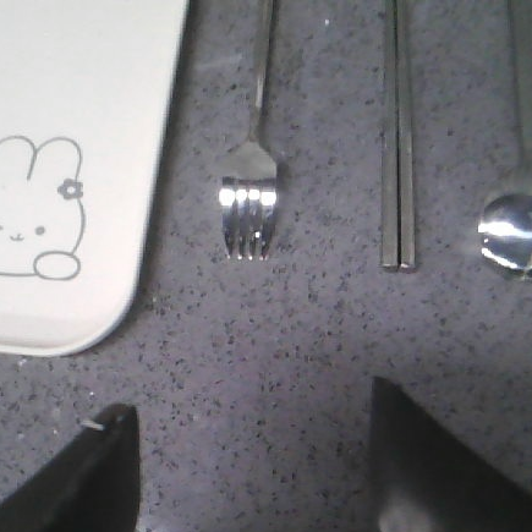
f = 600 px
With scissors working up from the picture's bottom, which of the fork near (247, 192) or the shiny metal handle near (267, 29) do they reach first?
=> the fork
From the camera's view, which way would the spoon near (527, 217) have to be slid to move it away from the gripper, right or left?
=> right
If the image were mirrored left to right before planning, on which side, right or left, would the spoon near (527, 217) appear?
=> left
